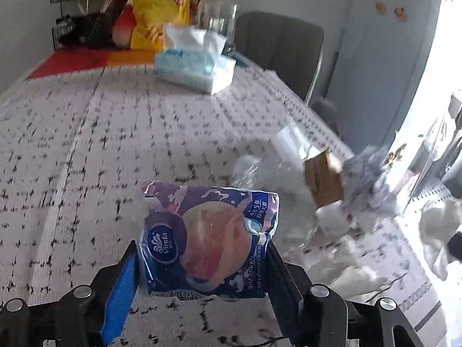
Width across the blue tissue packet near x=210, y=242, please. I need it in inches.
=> 2.3 inches
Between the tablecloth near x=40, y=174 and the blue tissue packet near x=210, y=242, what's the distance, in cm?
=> 23.9 centimeters
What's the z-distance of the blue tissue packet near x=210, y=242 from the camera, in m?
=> 0.104 meters
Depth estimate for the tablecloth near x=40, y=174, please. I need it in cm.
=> 24.5 centimeters
